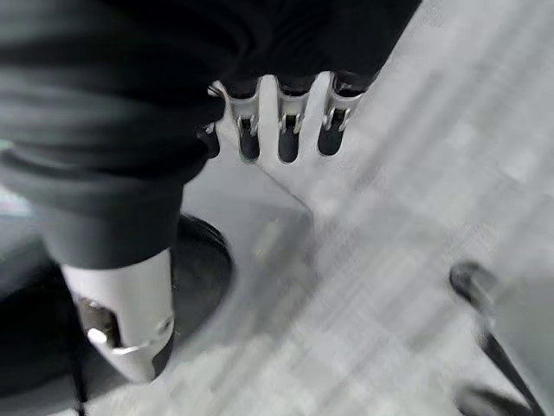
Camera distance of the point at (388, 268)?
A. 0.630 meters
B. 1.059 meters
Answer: A.
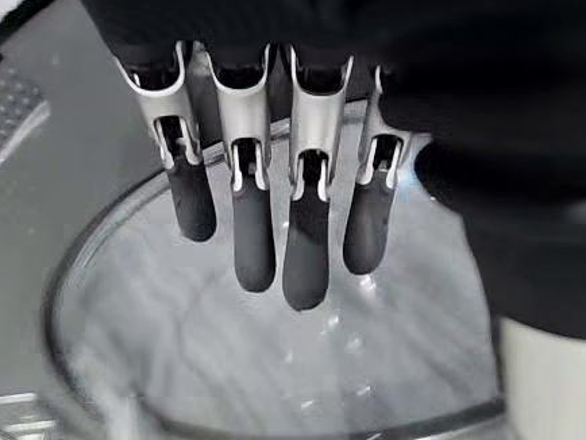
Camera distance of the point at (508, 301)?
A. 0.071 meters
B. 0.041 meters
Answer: A.
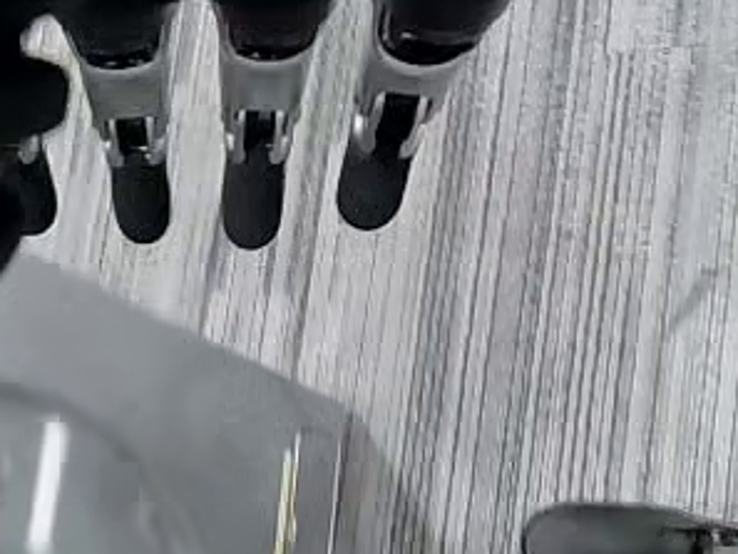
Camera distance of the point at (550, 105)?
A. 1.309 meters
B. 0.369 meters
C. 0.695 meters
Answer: C.
